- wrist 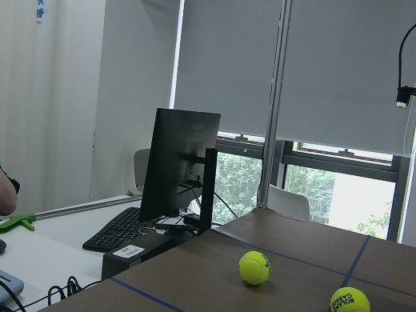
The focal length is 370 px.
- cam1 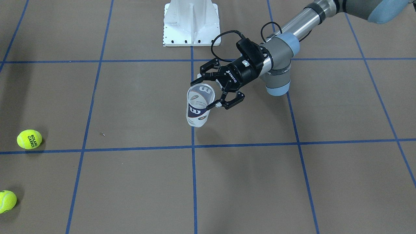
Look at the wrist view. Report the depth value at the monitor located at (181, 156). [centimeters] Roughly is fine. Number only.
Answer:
117
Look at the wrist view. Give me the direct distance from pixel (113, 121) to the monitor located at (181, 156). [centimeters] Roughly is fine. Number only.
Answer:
140
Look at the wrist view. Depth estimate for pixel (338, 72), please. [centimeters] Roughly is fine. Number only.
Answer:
245
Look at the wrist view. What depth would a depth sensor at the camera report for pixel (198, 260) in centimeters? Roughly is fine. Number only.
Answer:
89
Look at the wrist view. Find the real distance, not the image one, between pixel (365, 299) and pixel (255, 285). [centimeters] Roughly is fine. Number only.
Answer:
22
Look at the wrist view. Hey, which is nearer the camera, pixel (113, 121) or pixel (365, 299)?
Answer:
pixel (365, 299)
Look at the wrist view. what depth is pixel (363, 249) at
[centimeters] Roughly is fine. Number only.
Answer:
111
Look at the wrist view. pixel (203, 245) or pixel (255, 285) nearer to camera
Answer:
pixel (255, 285)
